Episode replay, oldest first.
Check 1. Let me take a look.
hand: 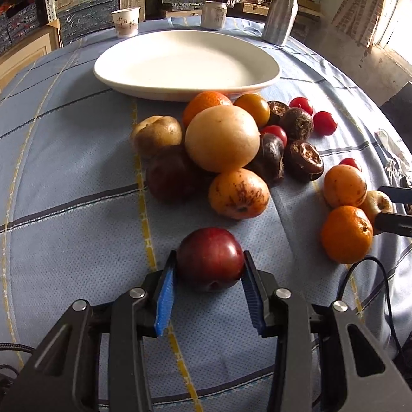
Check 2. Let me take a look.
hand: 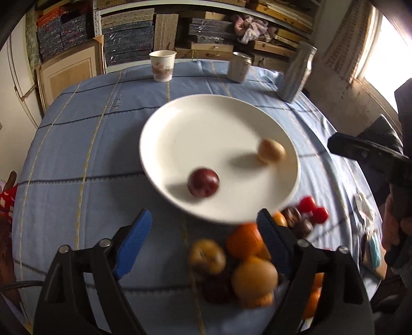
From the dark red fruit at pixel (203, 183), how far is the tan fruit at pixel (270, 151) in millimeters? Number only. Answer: 123
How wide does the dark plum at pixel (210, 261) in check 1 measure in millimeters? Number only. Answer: 38
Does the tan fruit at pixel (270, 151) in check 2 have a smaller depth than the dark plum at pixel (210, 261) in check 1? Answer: no
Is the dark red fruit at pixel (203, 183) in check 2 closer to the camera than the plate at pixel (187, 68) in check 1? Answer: yes
